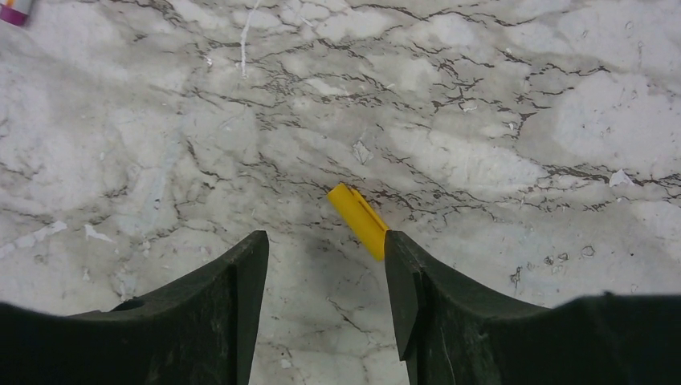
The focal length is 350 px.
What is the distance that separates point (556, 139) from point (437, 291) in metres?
0.125

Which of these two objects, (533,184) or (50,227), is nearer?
(533,184)

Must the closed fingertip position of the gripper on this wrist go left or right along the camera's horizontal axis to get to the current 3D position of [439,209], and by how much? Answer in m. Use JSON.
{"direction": "right", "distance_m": 0.055}

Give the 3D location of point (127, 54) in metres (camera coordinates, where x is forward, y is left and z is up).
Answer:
(0.182, 0.114, 0.074)

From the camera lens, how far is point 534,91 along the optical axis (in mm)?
163

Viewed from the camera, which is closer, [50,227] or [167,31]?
[167,31]

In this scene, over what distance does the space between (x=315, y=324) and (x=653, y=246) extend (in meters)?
0.172

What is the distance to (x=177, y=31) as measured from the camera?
177mm

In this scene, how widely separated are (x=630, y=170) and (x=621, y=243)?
3.5 cm

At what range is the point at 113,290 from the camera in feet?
0.651

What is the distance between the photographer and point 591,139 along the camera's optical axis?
0.163 m

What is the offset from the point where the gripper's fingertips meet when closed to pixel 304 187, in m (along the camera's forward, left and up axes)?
(0.031, 0.013, 0.022)

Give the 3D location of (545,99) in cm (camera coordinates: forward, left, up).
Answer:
(16.3, -9.6, 4.5)

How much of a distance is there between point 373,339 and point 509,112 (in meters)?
0.134

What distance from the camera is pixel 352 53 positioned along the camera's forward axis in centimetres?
17.0

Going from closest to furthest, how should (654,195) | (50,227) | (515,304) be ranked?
1. (515,304)
2. (654,195)
3. (50,227)

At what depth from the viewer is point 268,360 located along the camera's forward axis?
0.634 ft

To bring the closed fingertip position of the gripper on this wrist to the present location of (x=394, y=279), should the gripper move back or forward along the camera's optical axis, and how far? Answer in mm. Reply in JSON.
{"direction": "back", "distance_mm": 23}

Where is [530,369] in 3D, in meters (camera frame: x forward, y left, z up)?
(0.045, -0.024, -0.023)

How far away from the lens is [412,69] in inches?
6.60

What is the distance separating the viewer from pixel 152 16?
0.178 metres

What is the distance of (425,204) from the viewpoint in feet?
0.572

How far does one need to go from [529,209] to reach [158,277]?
200 mm

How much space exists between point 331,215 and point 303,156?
0.110 ft

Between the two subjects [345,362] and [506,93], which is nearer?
[506,93]

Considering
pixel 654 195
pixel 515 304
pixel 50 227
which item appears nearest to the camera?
pixel 515 304

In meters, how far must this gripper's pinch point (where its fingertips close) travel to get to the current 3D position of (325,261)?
0.038
